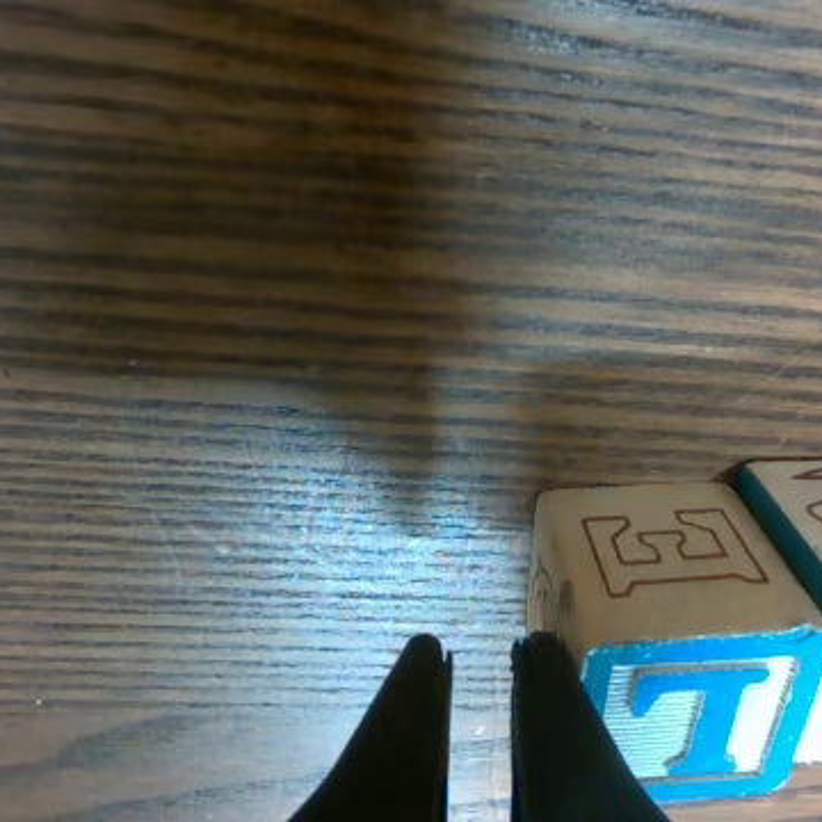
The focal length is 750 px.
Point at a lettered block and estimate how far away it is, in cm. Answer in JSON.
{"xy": [679, 608], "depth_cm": 8.7}
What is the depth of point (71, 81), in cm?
7.7
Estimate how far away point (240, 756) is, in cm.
12.9
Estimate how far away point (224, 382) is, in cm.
9.5
